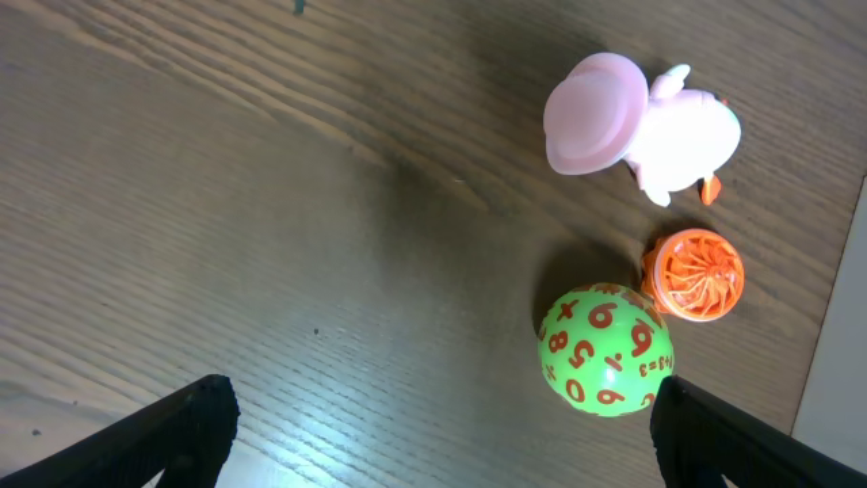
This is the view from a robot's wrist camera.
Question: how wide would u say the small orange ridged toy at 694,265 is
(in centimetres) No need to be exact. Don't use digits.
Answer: Five centimetres.

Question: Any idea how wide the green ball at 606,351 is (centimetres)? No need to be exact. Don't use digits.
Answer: Six centimetres.

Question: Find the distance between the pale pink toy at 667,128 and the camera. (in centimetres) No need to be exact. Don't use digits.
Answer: Twenty-four centimetres.

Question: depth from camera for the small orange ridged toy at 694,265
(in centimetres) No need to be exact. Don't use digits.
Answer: Twenty-four centimetres.

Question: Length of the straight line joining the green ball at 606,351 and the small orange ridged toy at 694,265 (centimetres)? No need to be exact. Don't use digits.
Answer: Nine centimetres.

